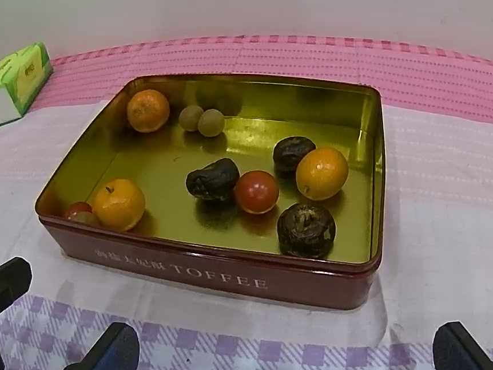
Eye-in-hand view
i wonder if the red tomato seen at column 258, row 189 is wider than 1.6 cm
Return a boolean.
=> true
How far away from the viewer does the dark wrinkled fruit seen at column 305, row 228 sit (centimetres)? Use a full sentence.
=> The camera sees the dark wrinkled fruit seen at column 305, row 228 at a depth of 22.3 cm.
